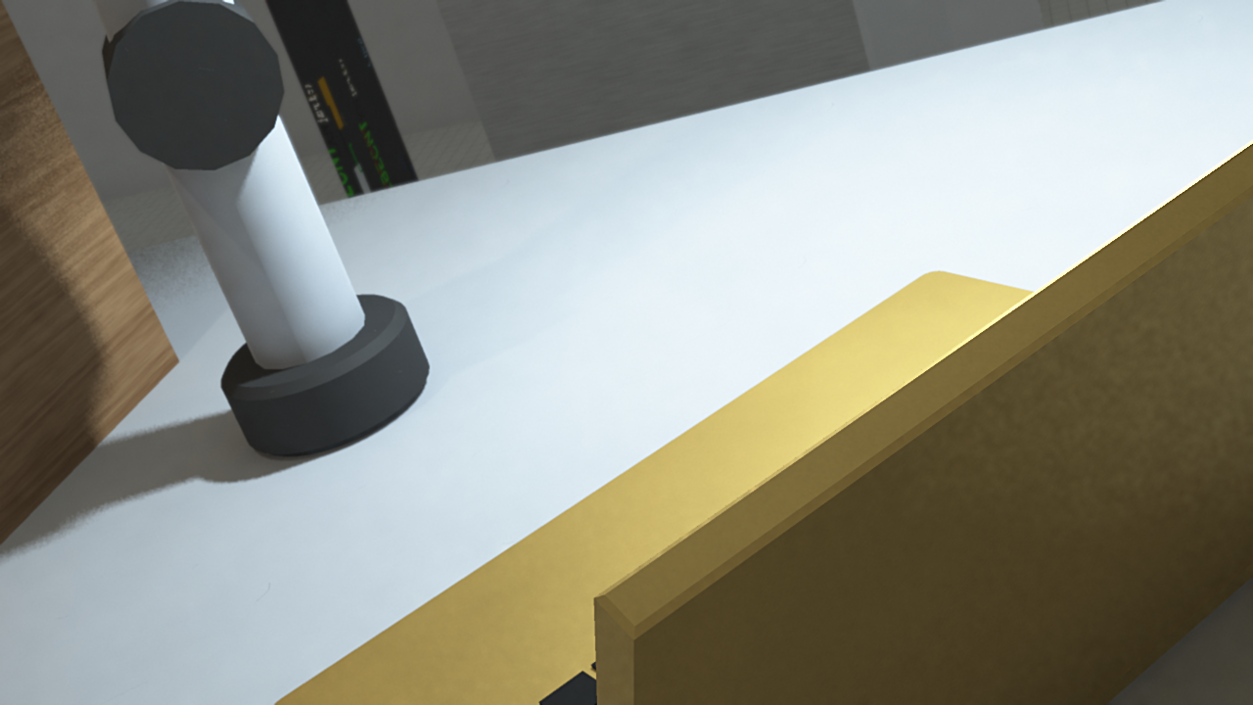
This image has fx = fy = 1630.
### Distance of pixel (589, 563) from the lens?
I'd say 52.3 cm.

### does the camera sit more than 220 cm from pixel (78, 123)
Yes.

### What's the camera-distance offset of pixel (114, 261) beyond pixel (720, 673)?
About 56.7 cm further away.

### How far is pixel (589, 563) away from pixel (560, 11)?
154.4 cm or so.

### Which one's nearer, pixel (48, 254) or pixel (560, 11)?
Pixel (48, 254), by the look of it.

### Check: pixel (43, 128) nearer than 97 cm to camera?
Yes.

